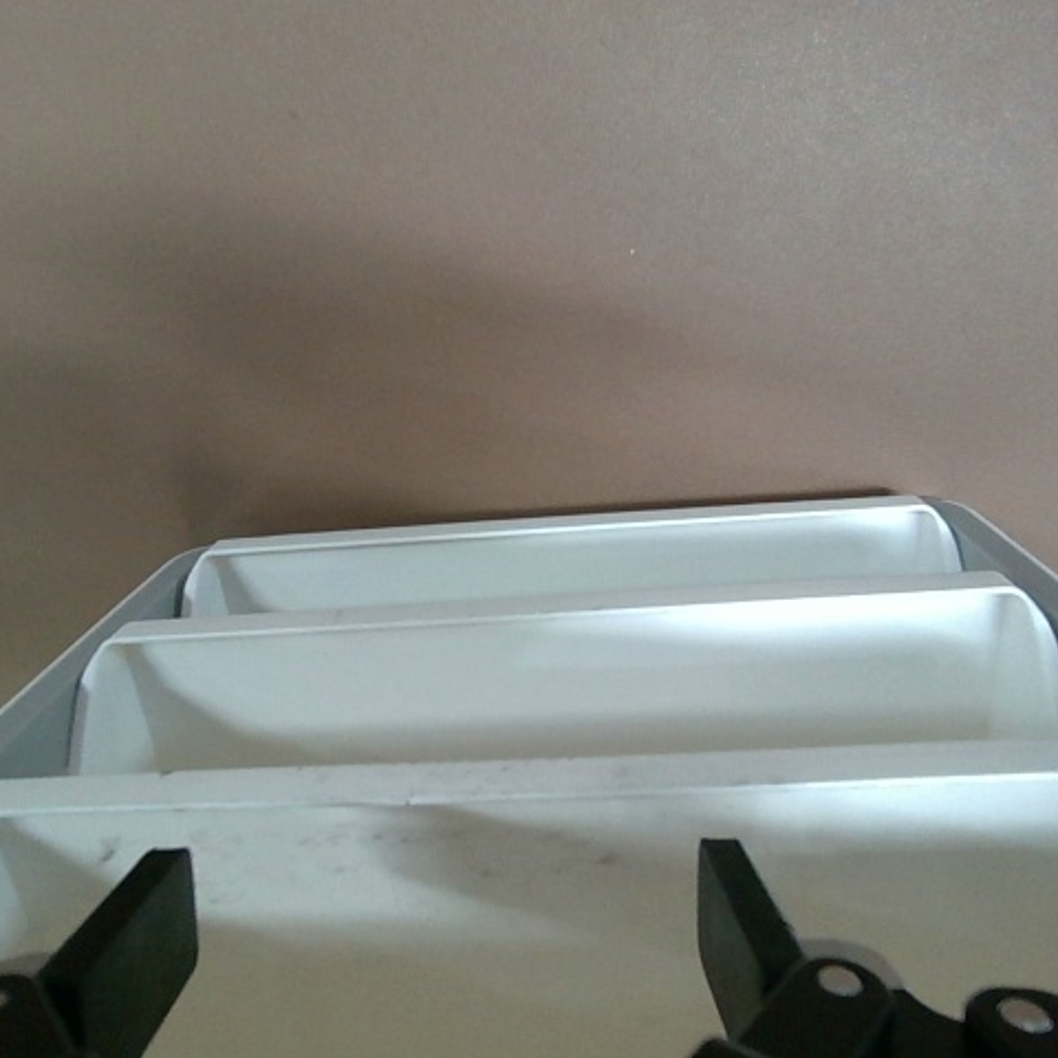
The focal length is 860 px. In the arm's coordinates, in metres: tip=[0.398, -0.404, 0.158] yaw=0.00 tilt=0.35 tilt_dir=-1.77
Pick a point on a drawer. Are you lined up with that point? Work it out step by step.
Drawer: at (543, 860)
Going straight down, the gripper lands at: (457, 826)
Offset right in the image ≈ 0.017 m
Offset up in the image ≈ -0.007 m
Image right, in the arm's axes = (cos(yaw), sin(yaw)) = (cos(0.00), sin(0.00)) = (1.000, 0.000)
Image up, in the arm's axes = (-sin(yaw), cos(yaw)) = (0.000, 1.000)
Move = offset right × image right + offset up × image up = 0.017 × (1.000, 0.000) + (-0.007) × (0.000, 1.000) = (0.017, -0.007) m
New position = tip + move = (0.398, -0.404) + (0.017, -0.007) = (0.415, -0.411) m
Distance to move = √(0.017² + (-0.007)²) = 0.018 m
Lined up (within 0.02 m)? 0.018 < 0.02, so yes
